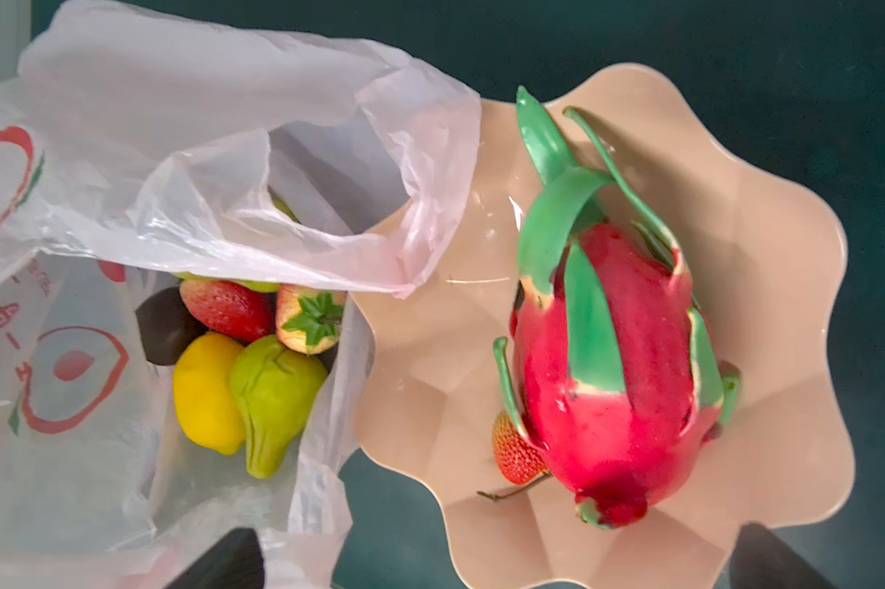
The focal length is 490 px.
After turning the image 90 degrees counterclockwise, is the dragon fruit near (619,393) above or below the yellow lemon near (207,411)?

above

For a person facing the camera, which one is on their left, the yellow lemon or the dragon fruit near (619,393)?

the dragon fruit

Suppose the dark purple fruit near (168,327) and the dragon fruit near (619,393) traded spots. Would the dark purple fruit near (168,327) then be farther from the camera than the dragon fruit near (619,393)?

no

Suppose the red strawberry near (513,460) gets towed away from the dark purple fruit near (168,327). Which side of the red strawberry near (513,460) is at the back, left or right?

left

